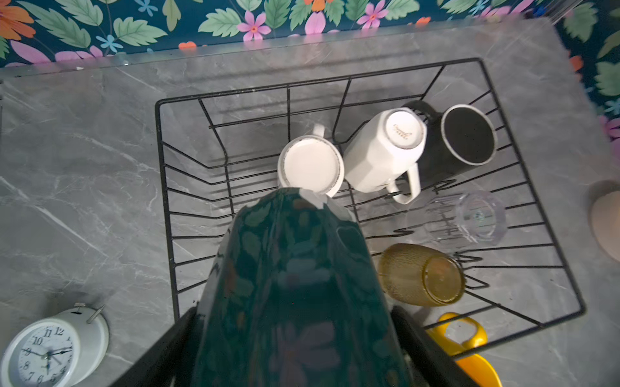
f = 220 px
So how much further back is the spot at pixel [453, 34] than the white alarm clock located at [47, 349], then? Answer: 8.2 inches
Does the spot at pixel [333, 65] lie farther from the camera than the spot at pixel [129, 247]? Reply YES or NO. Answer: YES
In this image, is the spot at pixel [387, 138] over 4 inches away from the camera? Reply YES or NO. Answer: YES
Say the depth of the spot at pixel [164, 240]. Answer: 13.1 inches
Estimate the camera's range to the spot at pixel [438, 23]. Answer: 19.3 inches
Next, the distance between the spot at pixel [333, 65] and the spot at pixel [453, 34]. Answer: 11.1 inches
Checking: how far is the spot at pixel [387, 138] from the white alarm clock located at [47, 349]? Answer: 18.1 inches
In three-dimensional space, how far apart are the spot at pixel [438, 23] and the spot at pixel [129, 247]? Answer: 29.2 inches
